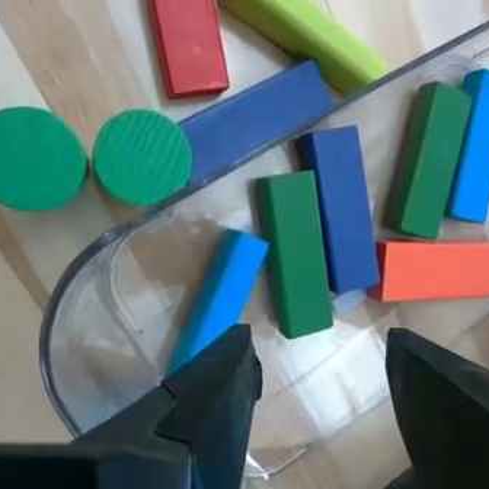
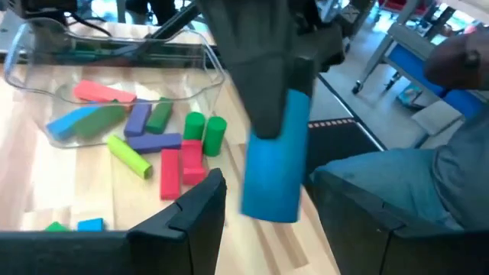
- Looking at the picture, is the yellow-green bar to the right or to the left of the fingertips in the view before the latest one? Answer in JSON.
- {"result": "right"}
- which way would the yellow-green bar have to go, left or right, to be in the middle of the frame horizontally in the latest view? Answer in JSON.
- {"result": "right"}
